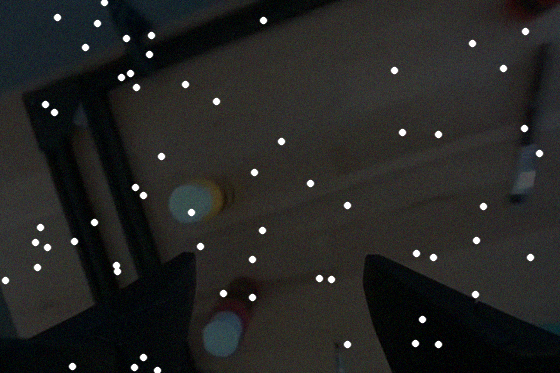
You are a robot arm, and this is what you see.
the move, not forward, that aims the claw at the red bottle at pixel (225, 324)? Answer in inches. left 1.0, down 4.6
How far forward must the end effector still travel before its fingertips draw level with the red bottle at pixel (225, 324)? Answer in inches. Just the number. 4.9
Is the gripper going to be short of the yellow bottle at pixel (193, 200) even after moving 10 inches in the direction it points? no
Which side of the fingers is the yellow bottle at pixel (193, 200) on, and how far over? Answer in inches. left 1.8
